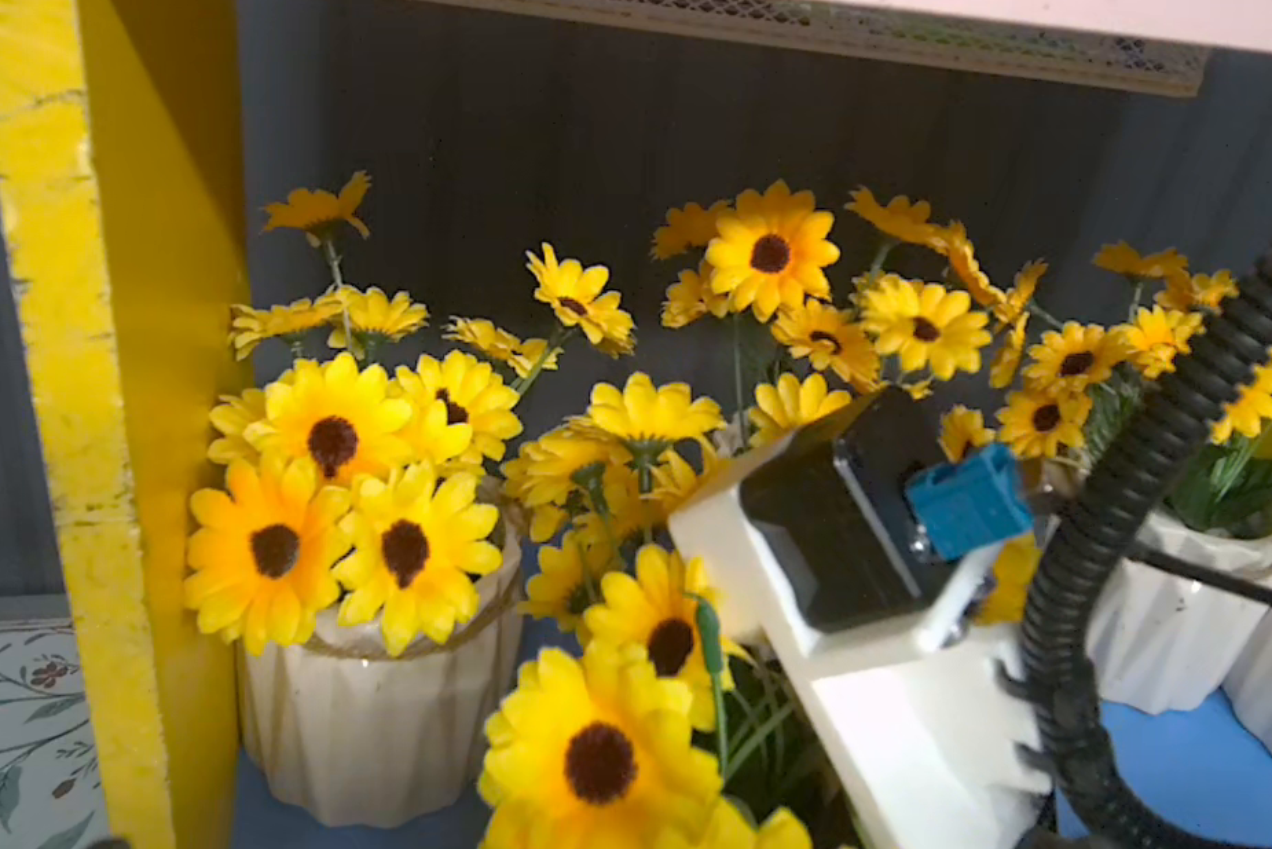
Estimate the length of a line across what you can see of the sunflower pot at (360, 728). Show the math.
Real size ≈ 8.7 cm
Opposite edges: (264, 774), (521, 635)
Size in the image = √((521 - 264)² + (774 - 635)²) = 292 px
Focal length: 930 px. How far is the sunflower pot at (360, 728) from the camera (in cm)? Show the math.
Depth = focal length × real size / size in the image = 930 × 8.7 / 292 = 27.7 cm
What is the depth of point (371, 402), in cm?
22.1
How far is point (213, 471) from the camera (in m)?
0.231
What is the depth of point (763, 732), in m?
0.147
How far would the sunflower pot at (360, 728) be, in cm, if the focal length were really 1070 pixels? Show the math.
Depth = focal length × real size / size in the image = 1070 × 8.7 / 292 = 31.9 cm
